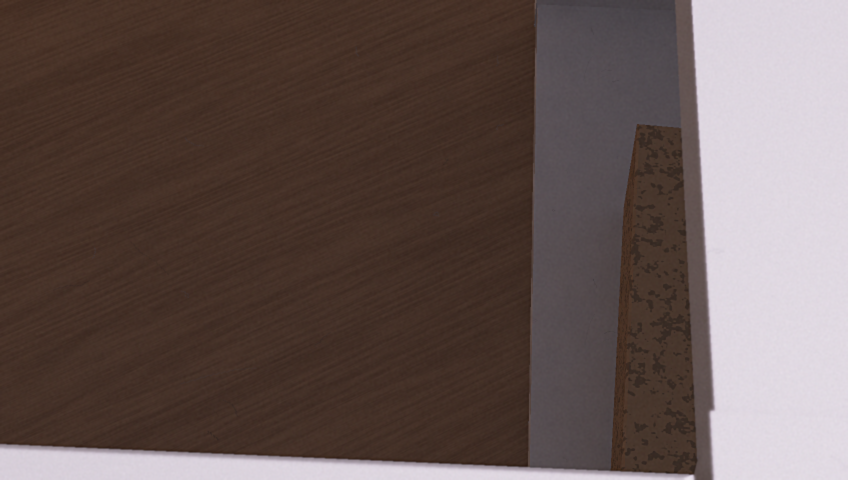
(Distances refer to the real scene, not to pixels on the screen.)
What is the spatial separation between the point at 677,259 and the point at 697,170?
0.34m

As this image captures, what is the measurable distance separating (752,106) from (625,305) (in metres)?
0.34

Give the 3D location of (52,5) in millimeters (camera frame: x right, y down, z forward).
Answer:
(-133, -84, 650)

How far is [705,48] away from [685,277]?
0.33 m

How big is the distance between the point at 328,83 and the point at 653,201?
0.481ft

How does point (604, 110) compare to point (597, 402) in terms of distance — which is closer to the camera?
point (597, 402)

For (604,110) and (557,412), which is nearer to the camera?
(557,412)

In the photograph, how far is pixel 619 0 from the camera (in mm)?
634

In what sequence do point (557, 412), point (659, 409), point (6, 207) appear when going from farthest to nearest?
point (6, 207)
point (557, 412)
point (659, 409)

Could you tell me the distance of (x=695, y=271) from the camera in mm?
177

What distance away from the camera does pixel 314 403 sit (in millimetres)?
549

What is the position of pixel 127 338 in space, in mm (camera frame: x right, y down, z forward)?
(-92, 30, 562)

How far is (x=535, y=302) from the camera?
0.56 meters

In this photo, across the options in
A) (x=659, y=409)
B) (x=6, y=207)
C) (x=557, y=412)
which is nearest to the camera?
(x=659, y=409)

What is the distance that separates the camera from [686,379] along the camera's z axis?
19.37 inches

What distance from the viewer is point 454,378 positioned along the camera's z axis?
55.5 cm

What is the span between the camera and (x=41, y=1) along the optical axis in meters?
0.65

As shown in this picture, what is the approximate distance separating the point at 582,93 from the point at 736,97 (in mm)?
432

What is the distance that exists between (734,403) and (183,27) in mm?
505

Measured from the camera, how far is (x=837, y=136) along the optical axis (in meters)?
0.18

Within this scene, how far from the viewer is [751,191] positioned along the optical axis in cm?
17.4

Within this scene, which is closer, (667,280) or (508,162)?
(667,280)

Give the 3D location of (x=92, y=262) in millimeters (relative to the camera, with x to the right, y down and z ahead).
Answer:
(-106, 7, 580)
